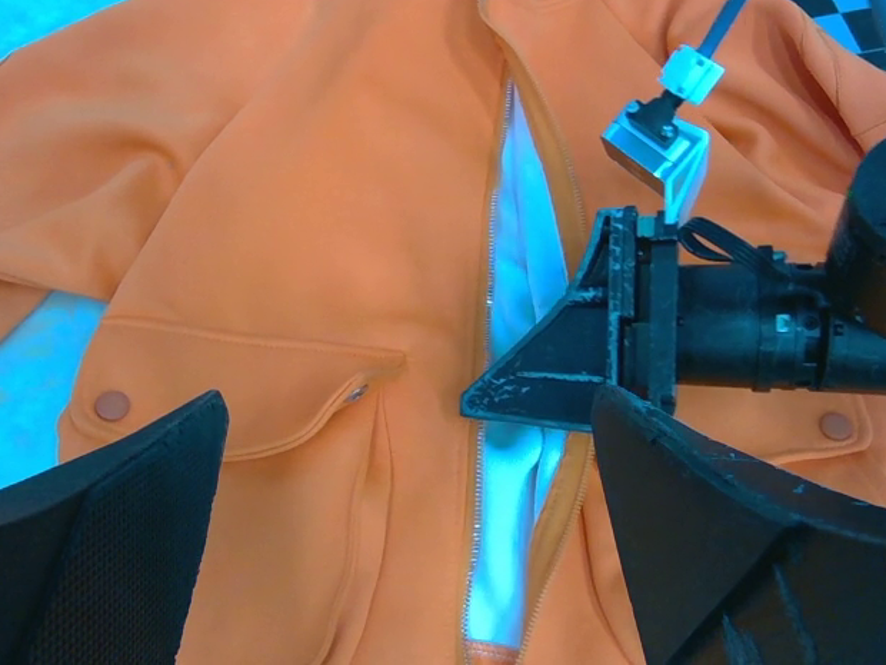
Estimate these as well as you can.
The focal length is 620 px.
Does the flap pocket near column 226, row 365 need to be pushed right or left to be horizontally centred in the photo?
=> right
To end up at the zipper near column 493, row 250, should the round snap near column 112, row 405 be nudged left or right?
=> right
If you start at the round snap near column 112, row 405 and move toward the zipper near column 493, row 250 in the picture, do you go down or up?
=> up
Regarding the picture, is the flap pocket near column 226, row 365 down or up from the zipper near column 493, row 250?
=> down
